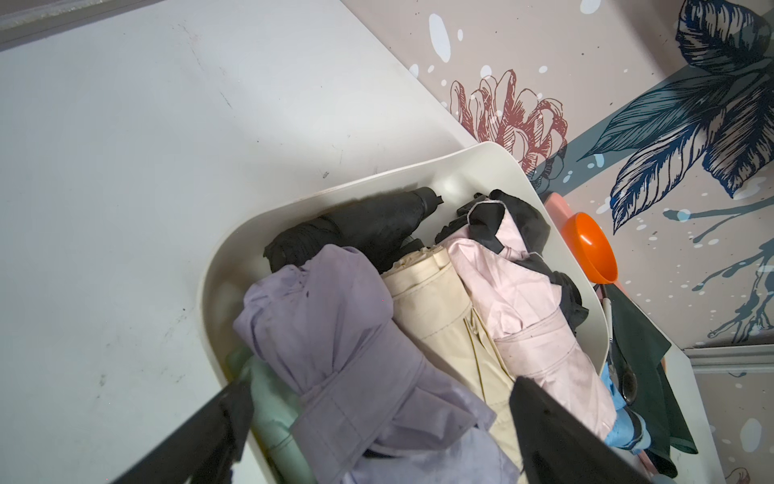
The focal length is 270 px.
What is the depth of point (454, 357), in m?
0.159
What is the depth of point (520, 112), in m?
0.475
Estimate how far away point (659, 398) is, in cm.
45.1
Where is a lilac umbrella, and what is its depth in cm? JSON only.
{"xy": [335, 335], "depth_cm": 12.3}
